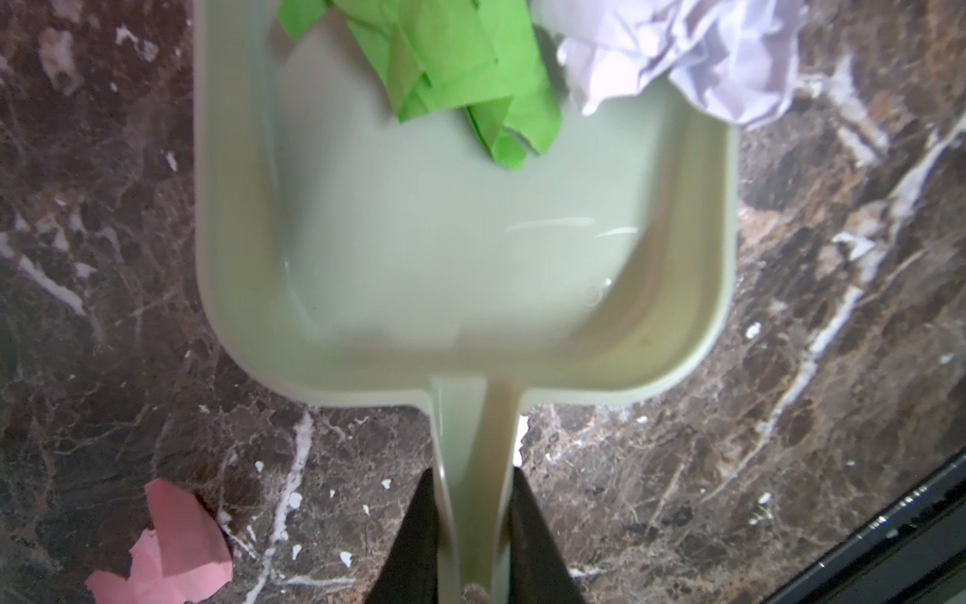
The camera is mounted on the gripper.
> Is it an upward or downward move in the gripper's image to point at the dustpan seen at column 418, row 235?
Up.
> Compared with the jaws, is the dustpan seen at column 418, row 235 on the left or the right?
Left.
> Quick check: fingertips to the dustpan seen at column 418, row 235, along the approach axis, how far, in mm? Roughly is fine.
31 mm.
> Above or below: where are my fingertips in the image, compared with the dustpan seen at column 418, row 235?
Below.
